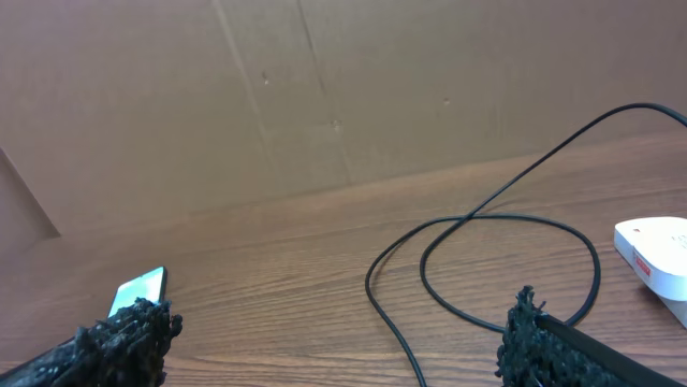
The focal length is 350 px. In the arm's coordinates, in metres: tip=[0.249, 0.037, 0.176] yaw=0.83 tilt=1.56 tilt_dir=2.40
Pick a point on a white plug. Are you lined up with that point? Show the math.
White plug: at (649, 240)
Going straight down, the gripper lands: below the picture
Error right in the picture ≈ 0.225 m
Error up in the picture ≈ 0.175 m
Picture right, in the arm's axes = (cos(yaw), sin(yaw)) = (cos(0.83), sin(0.83)) = (0.675, 0.738)
Picture up, in the arm's axes = (-sin(yaw), cos(yaw)) = (-0.738, 0.675)
Move = error right × picture right + error up × picture up = 0.225 × (0.675, 0.738) + 0.175 × (-0.738, 0.675) = (0.023, 0.284) m
Target = tip + move = (0.249, 0.037) + (0.023, 0.284) = (0.272, 0.321) m
Length of the move = √(0.023² + 0.284²) = 0.285 m
Lined up (within 0.02 m)? 0.285 ≥ 0.02, so no
